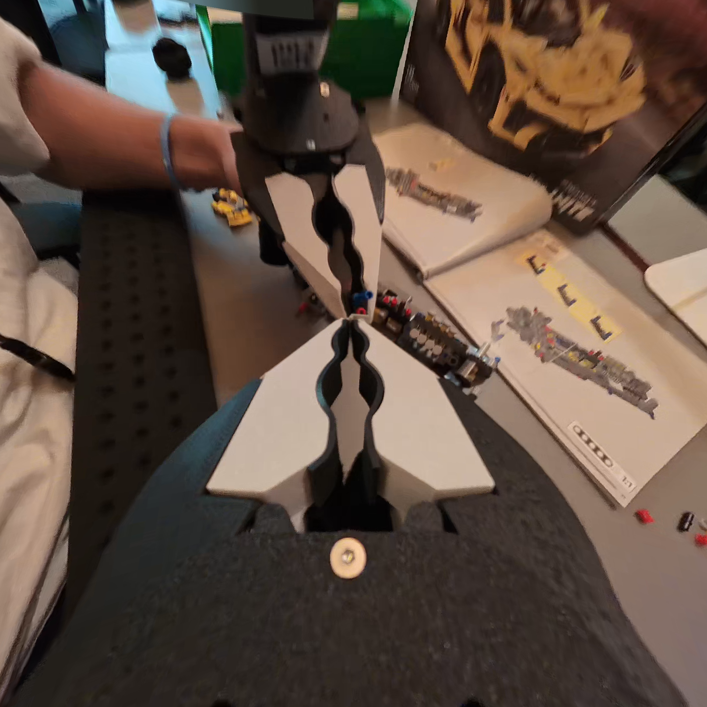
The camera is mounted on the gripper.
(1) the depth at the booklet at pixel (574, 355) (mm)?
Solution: 297mm.
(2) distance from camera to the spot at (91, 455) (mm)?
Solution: 212mm.
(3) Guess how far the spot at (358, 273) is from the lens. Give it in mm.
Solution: 183mm.
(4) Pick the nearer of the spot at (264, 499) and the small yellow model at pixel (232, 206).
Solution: The spot at (264, 499).
